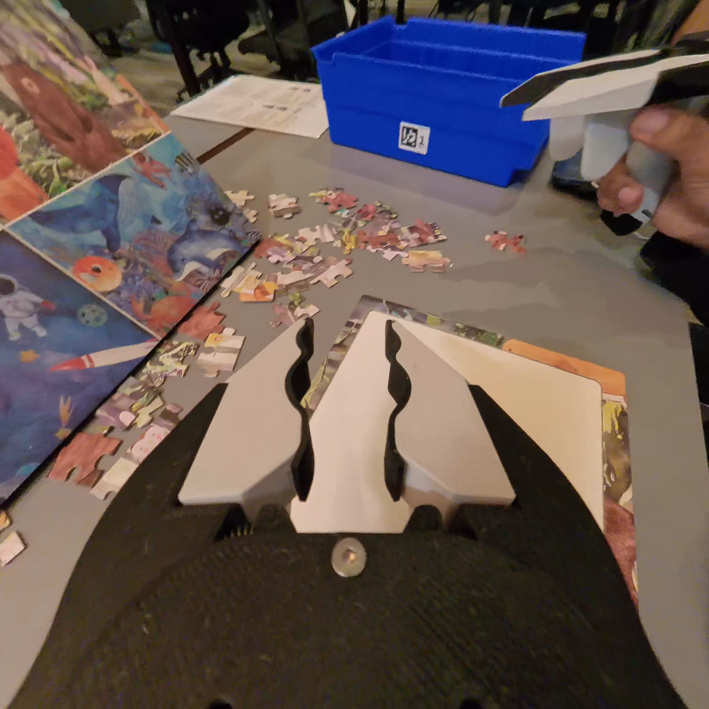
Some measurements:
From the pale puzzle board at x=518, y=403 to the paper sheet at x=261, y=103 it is sixty-five centimetres.
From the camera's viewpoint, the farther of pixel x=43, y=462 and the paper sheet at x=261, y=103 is the paper sheet at x=261, y=103.
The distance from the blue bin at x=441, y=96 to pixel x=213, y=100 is forty-five centimetres.
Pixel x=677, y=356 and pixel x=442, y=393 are twenty-seven centimetres apart.
